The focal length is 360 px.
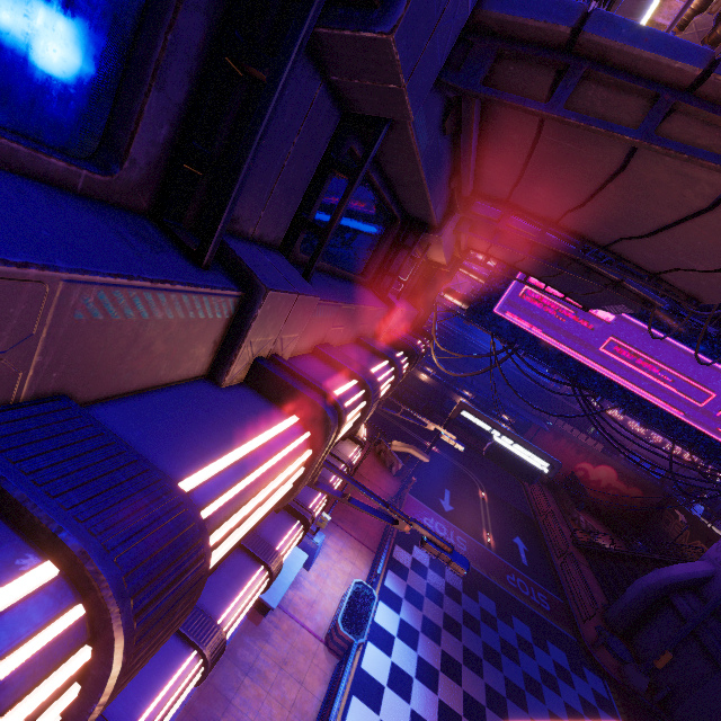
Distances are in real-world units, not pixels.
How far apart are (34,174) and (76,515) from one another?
1.36 metres

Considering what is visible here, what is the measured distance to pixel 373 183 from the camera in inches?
179

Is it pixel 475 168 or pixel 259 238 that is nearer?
pixel 259 238

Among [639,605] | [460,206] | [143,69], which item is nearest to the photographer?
[143,69]

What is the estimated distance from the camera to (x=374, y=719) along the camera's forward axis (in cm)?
1025

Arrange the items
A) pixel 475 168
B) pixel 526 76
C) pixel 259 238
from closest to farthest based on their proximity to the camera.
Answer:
pixel 259 238 < pixel 526 76 < pixel 475 168

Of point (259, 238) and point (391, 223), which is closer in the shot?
point (259, 238)

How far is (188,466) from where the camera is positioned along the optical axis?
1.66 meters

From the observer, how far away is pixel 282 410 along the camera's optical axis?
2590 mm

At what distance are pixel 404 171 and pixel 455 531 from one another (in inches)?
856

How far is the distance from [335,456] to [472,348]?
31.1m

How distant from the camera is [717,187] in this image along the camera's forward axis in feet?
10.4

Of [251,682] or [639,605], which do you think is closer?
[251,682]

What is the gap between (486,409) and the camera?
138 feet

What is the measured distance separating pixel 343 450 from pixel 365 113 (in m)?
11.0

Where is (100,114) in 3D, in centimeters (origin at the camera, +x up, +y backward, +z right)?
(117, -171, -123)

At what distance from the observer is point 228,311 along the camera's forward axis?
7.35ft

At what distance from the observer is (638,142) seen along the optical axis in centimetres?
259

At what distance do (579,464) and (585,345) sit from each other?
2796 cm

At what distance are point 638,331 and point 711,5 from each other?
11339 millimetres

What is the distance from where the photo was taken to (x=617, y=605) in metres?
20.5

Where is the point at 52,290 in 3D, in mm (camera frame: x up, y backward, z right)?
(243, -1242, -1062)

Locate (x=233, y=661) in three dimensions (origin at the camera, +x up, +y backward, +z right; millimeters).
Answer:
(-7974, -9539, -3354)
